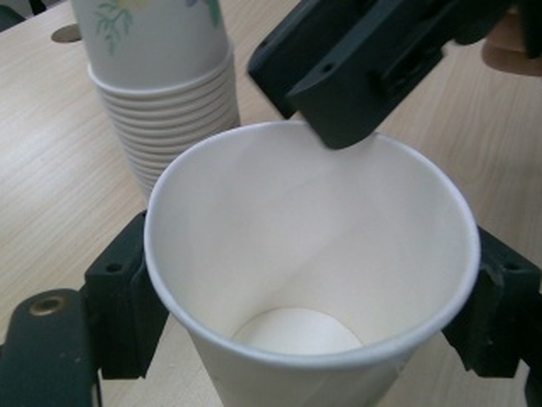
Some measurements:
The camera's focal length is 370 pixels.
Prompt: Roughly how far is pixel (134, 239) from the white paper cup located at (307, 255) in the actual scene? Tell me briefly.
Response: Somewhere around 55 mm.

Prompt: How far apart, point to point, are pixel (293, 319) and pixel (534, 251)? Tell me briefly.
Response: ~177 mm

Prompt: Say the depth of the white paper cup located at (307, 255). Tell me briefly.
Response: That's 114 mm.

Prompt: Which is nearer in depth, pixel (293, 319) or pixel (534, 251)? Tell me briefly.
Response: Pixel (293, 319) is closest.

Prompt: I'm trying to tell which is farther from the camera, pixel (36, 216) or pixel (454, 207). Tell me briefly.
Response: Looks like pixel (36, 216).

